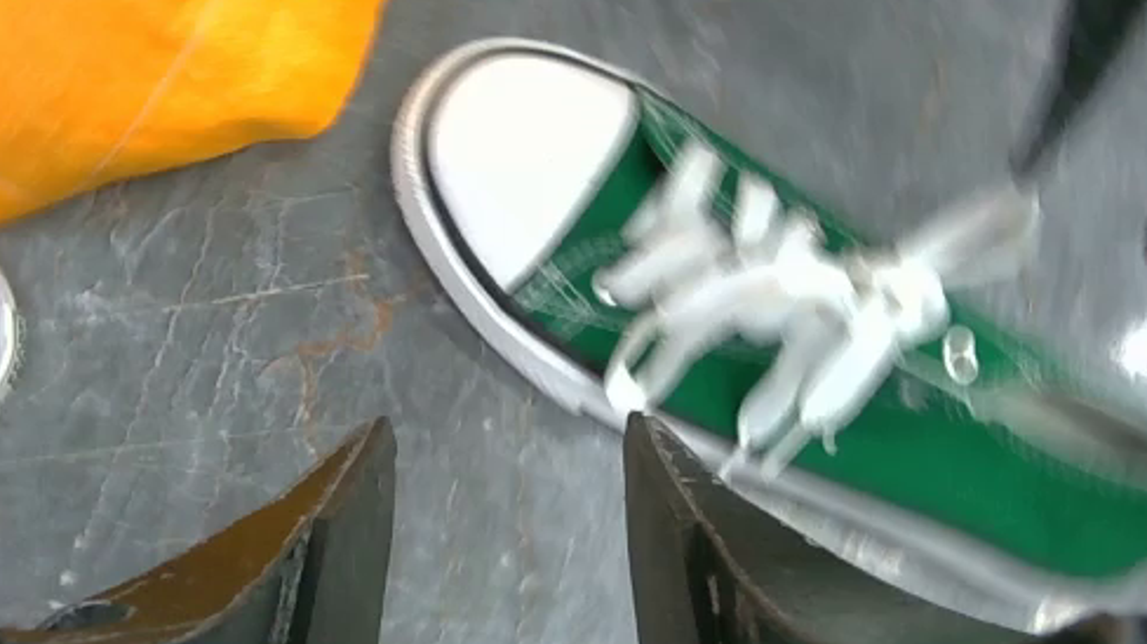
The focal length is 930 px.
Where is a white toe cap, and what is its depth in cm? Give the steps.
Location: (530, 132)
Edges: (456, 229), (574, 62)
Span in the image = √((574 − 456)² + (229 − 62)²) = 204 px
Actual span ≈ 5.9 cm
Distance from the camera = focal length × actual span ÷ span in the image = 930 × 5.9 ÷ 204 = 26.9 cm
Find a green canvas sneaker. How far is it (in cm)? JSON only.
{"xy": [633, 262], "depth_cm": 24.0}
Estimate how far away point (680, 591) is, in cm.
9.7
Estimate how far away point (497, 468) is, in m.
0.274
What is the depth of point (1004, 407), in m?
0.250
